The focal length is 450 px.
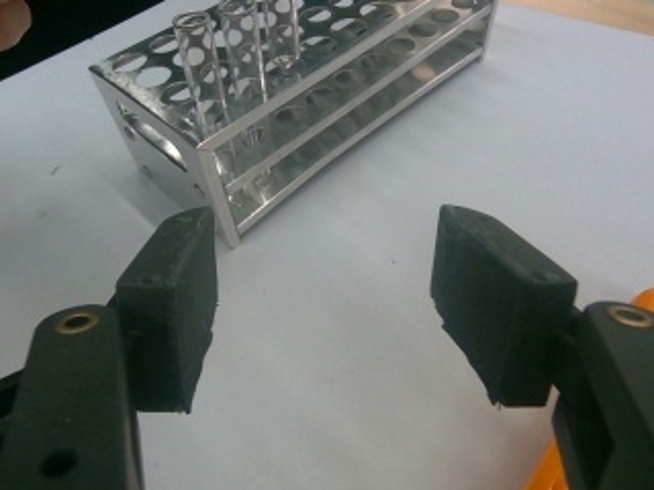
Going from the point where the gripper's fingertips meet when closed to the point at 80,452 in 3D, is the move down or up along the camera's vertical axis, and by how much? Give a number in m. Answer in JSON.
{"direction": "down", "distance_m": 0.016}

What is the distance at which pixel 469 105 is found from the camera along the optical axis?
30.9 cm

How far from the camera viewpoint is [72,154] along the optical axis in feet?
0.981

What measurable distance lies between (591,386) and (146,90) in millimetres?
215

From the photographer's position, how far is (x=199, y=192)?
22.0cm

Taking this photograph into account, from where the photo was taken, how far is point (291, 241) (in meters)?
0.243

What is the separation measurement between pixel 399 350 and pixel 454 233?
0.116 meters

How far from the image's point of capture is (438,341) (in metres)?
0.204

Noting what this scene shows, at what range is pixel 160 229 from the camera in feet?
0.301

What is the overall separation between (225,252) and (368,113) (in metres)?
0.123

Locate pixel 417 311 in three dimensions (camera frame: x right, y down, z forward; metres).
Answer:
(0.042, 0.031, 0.213)

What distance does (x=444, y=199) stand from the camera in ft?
0.843

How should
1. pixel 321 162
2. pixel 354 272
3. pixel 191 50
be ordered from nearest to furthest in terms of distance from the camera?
pixel 191 50
pixel 354 272
pixel 321 162

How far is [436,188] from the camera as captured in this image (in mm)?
262

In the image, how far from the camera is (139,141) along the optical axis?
0.243 m

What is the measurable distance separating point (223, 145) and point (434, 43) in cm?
16.0

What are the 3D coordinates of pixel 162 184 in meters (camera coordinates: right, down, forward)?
(-0.100, -0.037, 0.263)

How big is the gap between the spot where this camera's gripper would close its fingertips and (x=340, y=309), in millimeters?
106

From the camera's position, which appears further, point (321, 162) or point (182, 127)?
point (321, 162)

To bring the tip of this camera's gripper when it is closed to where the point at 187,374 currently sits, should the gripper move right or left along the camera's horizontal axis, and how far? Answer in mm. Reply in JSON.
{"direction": "left", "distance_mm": 25}

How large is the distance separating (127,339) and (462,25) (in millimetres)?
301

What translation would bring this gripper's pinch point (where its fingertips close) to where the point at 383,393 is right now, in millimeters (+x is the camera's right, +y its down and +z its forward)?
(23, 56, 78)

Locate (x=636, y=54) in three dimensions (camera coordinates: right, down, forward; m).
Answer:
(0.221, -0.137, 0.333)

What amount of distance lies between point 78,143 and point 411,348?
0.878 feet

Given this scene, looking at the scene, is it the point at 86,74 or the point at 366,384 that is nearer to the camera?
the point at 366,384

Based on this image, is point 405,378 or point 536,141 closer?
point 405,378

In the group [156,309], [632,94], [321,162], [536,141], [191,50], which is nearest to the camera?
[156,309]
